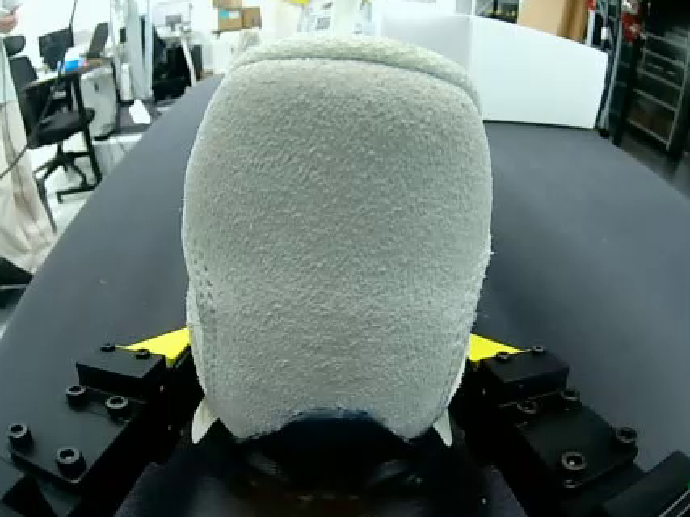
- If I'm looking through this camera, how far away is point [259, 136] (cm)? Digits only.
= 5.5
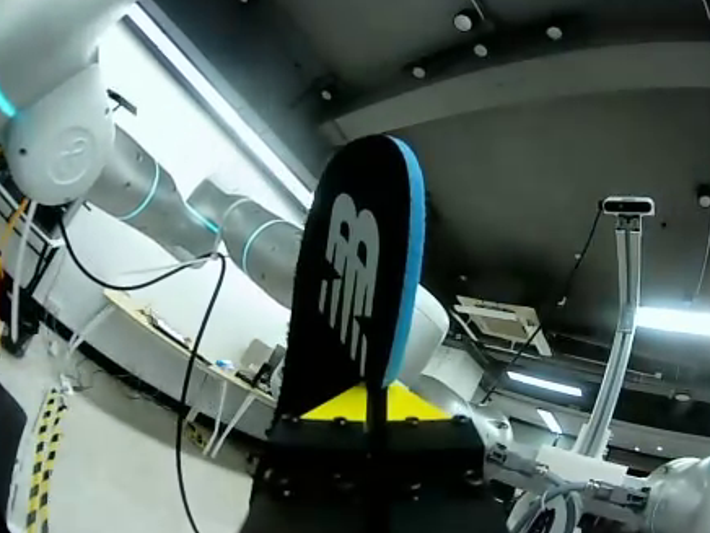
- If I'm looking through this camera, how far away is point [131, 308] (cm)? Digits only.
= 220.4
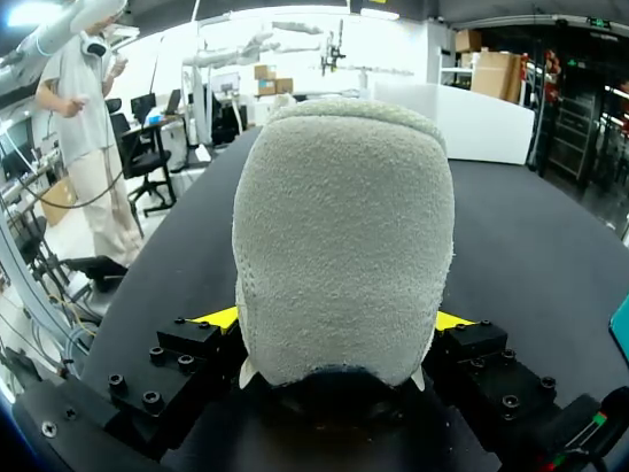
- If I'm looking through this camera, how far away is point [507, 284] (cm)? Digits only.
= 14.5
